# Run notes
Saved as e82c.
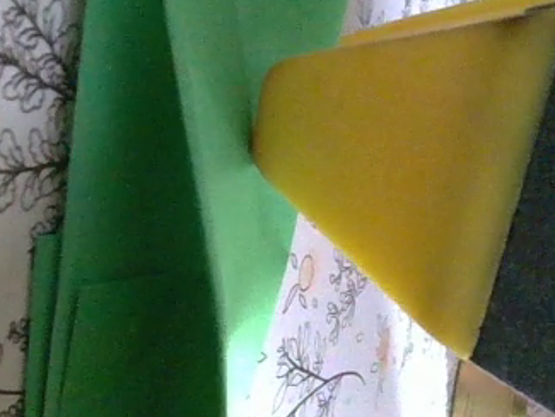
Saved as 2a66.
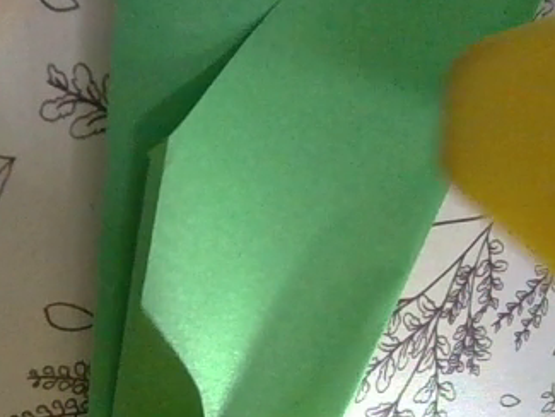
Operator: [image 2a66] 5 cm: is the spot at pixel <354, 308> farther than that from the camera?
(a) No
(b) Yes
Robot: (b) Yes
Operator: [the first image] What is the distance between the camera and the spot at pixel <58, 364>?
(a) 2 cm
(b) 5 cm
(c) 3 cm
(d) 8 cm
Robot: (d) 8 cm
